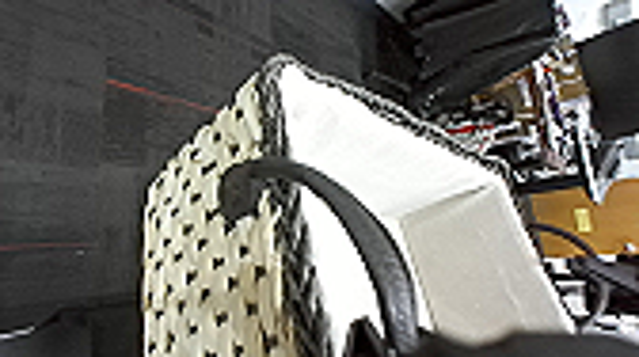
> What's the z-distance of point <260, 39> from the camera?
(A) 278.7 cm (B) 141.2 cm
(B) 141.2 cm
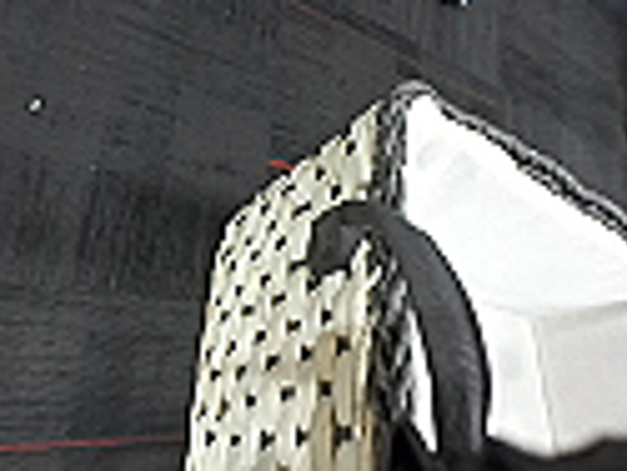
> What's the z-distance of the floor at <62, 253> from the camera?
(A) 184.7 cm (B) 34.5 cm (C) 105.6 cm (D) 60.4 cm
(D) 60.4 cm
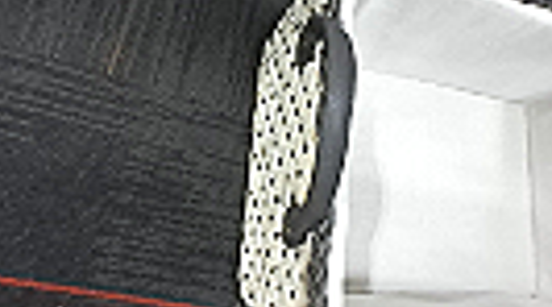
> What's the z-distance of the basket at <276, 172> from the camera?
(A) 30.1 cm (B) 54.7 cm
(A) 30.1 cm
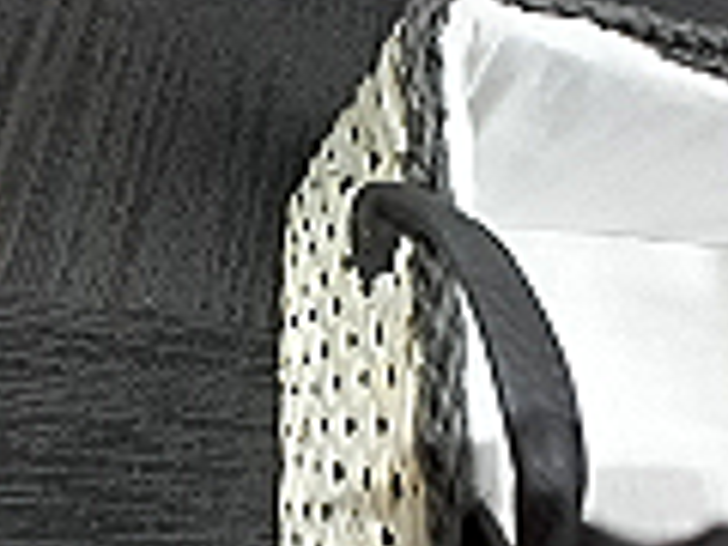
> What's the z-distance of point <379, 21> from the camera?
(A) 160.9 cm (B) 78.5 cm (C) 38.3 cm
(C) 38.3 cm
